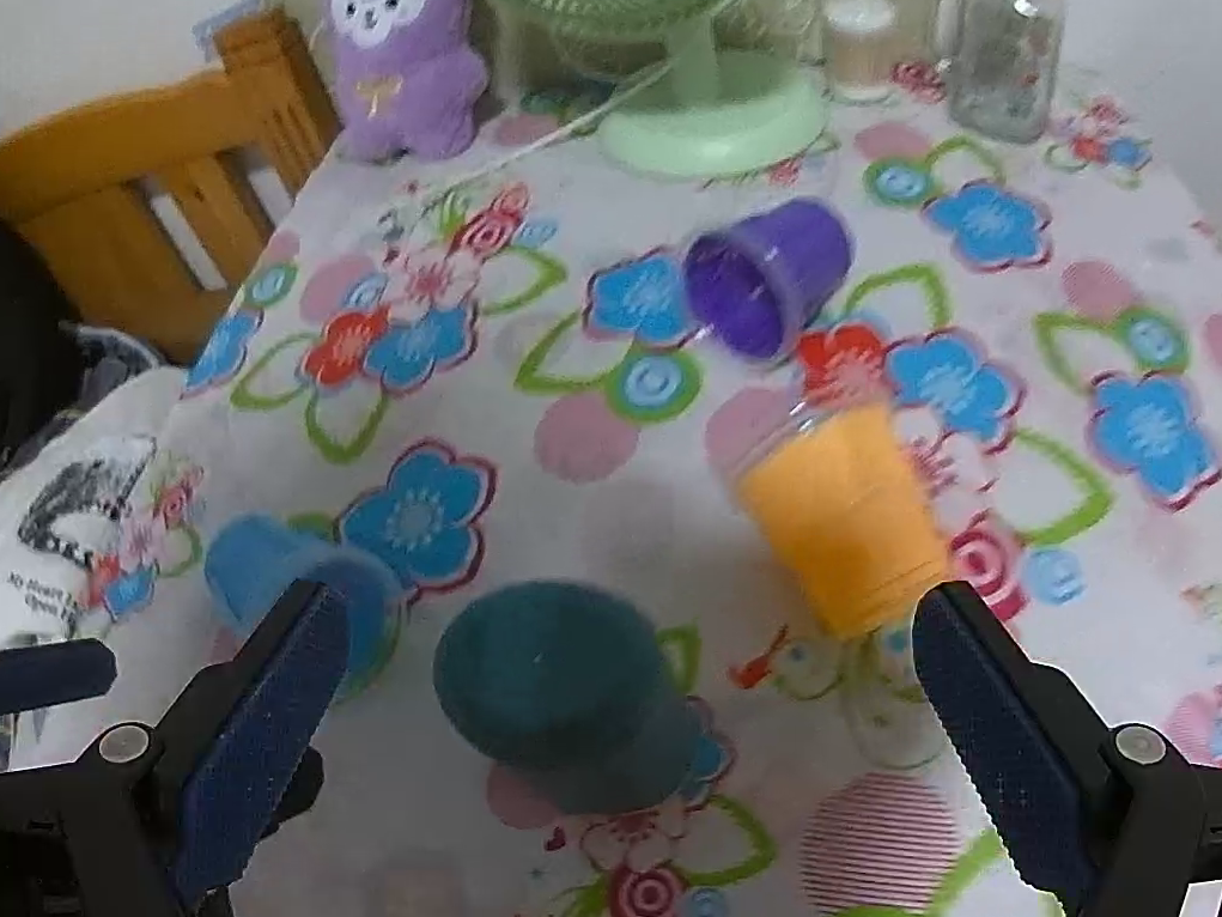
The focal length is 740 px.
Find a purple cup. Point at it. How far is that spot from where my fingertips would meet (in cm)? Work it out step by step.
Where the fingertips would meet: at (635, 587), depth ≈ 12.9 cm
Purple cup: at (778, 275), depth ≈ 32.4 cm
Forward = object depth - fingertip depth = 32.4 - 12.9 = 19.5 cm
Right of the fingertips ≈ 6.6 cm
Down from the fingertips ≈ -8.5 cm
Total distance = sqrt(forward^2 + right^2 + down^2) = sqrt(19.5^2 + 6.6^2 + (-8.5)^2) = 22.3 cm
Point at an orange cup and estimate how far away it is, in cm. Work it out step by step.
Pixel: (831, 492)
Opposite edges: (771, 546), (919, 481)
Size in the image = sqrt((919 - 771)^2 + (546 - 481)^2) = 162 px
Actual size ≈ 6.1 cm
Depth = focal length * actual size / size in the image = 740 * 6.1 / 162 = 27.9 cm
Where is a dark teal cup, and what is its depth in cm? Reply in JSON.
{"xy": [552, 675], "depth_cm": 17.8}
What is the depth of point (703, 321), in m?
0.390
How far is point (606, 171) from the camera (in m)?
0.517
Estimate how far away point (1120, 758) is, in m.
0.064
